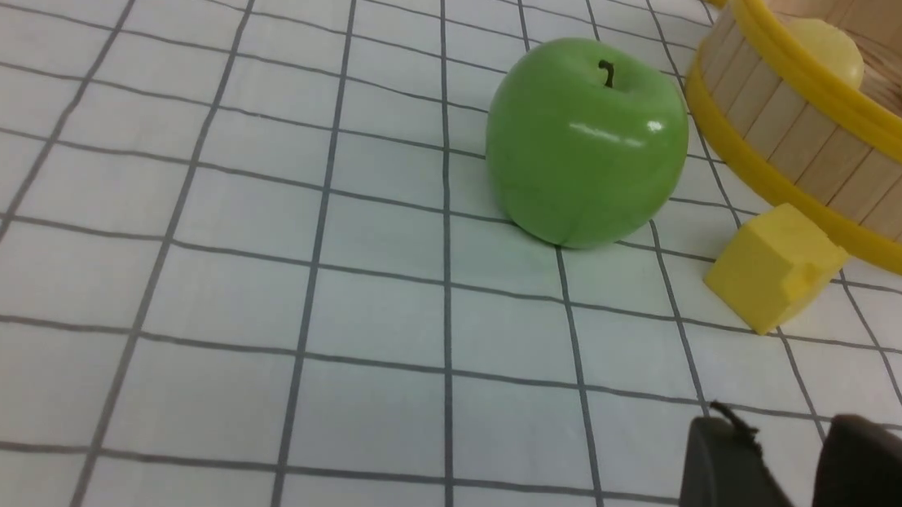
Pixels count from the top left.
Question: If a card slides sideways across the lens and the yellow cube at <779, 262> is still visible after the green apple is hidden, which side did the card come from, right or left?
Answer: Left.

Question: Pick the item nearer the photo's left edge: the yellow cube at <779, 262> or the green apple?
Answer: The green apple.

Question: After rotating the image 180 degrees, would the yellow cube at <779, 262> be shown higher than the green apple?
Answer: Yes.

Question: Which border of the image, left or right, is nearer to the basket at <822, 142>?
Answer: Right.

